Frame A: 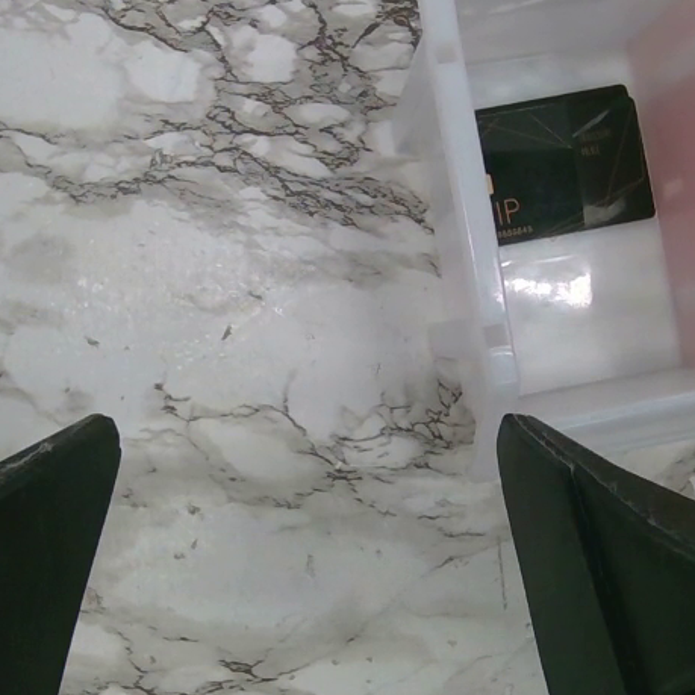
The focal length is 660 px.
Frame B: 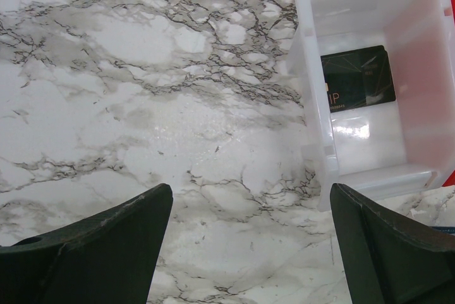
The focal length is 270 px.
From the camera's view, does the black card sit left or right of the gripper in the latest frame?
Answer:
Right.
